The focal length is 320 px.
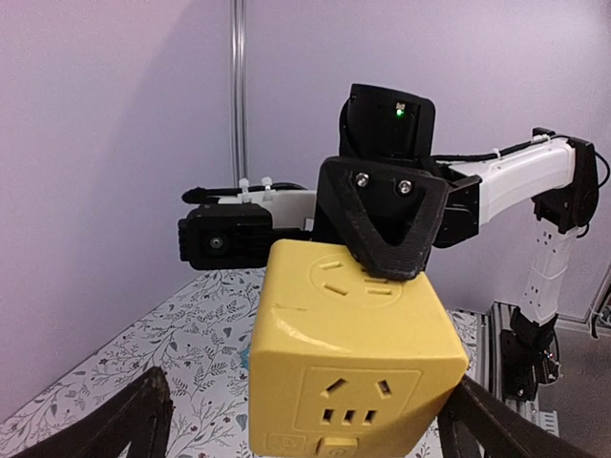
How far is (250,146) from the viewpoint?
87.8cm

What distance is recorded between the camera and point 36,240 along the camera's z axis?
1.370 feet

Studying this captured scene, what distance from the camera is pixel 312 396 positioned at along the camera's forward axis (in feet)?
0.260

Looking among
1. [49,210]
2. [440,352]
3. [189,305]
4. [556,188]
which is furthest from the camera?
[189,305]

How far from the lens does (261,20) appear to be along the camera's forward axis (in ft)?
2.385

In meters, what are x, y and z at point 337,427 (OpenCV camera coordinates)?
(0.010, 0.061, 0.084)

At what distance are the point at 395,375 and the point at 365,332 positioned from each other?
14 millimetres

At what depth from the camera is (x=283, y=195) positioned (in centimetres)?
19.1

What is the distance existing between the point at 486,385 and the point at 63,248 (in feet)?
2.667

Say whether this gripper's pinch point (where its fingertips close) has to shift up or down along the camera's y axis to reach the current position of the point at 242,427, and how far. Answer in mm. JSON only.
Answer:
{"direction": "down", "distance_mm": 268}

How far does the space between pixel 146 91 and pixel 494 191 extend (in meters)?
0.626

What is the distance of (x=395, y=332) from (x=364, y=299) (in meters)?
0.016

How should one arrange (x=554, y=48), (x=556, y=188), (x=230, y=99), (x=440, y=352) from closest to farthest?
(x=440, y=352), (x=556, y=188), (x=554, y=48), (x=230, y=99)

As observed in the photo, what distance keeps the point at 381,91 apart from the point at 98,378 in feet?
2.136

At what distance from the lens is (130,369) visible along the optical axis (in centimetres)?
52.4

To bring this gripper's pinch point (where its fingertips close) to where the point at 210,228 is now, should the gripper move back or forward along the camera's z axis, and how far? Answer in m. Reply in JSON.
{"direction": "forward", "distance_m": 0.082}

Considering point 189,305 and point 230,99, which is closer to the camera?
point 189,305

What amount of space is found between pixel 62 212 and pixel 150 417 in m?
0.537

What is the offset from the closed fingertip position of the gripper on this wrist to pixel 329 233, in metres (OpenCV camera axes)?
(0.014, -0.048, 0.079)

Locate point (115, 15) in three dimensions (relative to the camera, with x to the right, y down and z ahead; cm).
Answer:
(-34.7, -38.5, 44.8)

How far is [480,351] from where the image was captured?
0.579m

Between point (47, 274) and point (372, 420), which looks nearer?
point (372, 420)

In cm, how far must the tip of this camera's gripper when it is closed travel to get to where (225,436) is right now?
44.5

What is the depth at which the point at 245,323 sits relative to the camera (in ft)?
2.213

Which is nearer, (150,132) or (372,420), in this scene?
(372,420)

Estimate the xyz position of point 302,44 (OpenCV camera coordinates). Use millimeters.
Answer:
(-1, -437, 711)

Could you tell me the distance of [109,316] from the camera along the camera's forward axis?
0.581 metres
